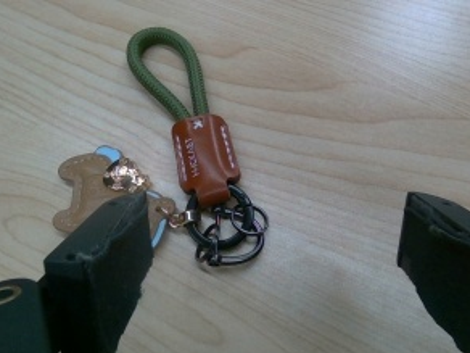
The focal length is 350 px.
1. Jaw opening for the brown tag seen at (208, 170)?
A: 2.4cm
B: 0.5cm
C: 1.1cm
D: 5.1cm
A
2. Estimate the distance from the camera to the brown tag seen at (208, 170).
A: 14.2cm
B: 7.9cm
A
